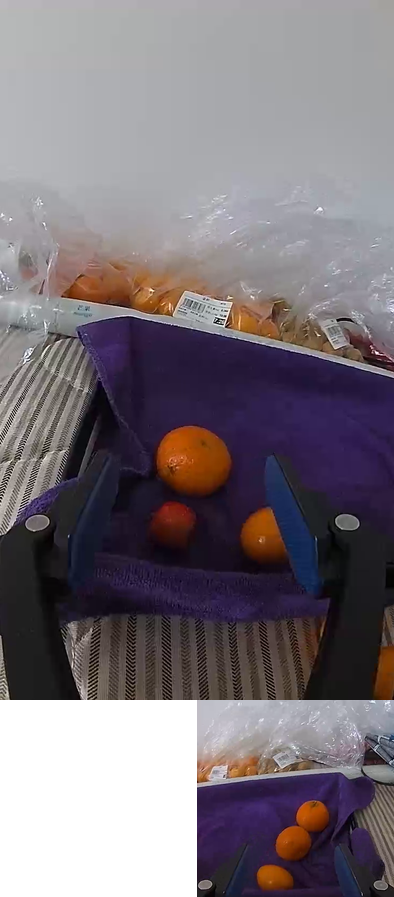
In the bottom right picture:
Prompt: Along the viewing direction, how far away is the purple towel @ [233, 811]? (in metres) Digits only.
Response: 0.315

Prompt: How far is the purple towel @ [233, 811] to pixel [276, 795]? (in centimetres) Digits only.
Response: 7.9

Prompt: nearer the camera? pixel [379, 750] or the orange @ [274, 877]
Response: orange @ [274, 877]

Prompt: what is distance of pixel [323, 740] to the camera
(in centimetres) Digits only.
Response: 34.8

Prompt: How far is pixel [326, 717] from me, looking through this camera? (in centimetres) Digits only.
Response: 34.3

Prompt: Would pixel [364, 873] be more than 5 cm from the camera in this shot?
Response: Yes.

